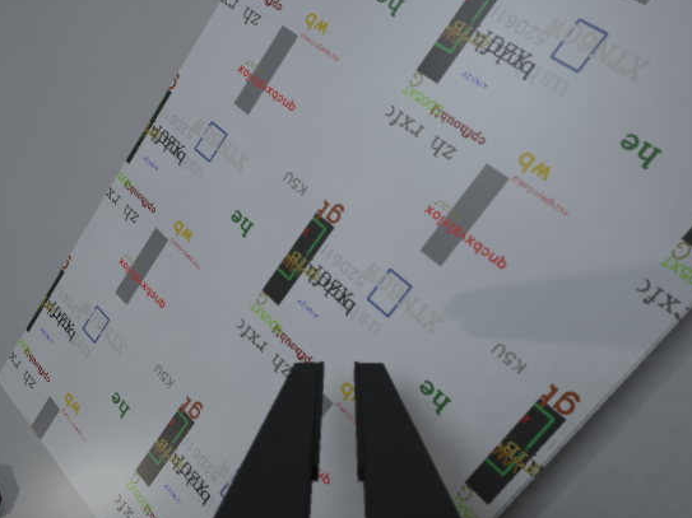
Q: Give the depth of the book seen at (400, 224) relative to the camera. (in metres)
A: 0.136
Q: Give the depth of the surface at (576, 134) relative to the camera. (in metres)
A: 0.120
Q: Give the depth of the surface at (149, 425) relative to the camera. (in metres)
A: 0.166
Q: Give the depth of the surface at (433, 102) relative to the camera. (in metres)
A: 0.134
